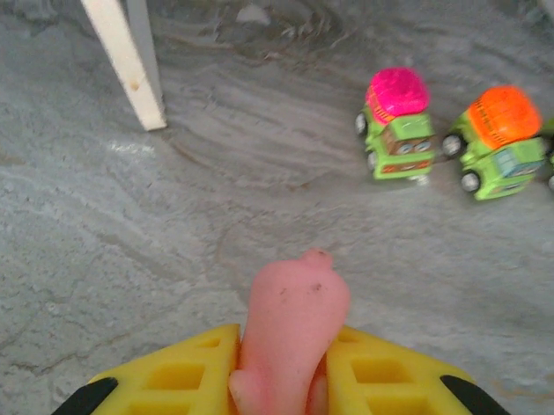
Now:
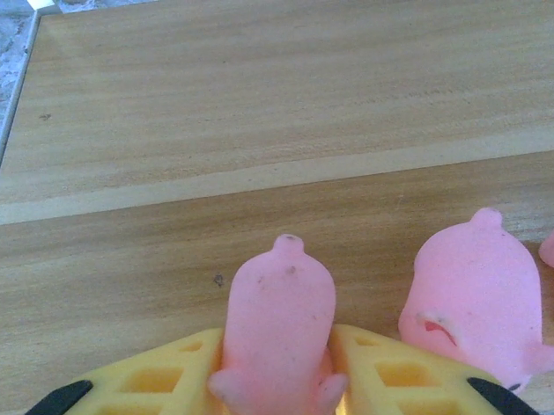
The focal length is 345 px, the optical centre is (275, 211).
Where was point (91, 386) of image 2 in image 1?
on the gripper
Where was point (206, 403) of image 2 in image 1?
on the gripper
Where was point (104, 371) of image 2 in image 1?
on the gripper
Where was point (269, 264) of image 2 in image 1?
moved
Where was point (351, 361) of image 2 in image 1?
on the gripper
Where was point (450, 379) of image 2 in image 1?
on the gripper
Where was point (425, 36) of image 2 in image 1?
out of view
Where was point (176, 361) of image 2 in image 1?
on the gripper
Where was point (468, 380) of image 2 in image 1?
on the gripper
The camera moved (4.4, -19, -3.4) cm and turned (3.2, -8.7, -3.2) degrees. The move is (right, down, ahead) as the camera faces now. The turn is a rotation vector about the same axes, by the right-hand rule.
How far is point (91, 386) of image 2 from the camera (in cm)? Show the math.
In image 1: it moves with the camera, so can't triangulate
Depth ≈ 6.2 cm
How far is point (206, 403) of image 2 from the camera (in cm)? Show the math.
In image 1: it moves with the camera, so can't triangulate
Depth ≈ 6.9 cm
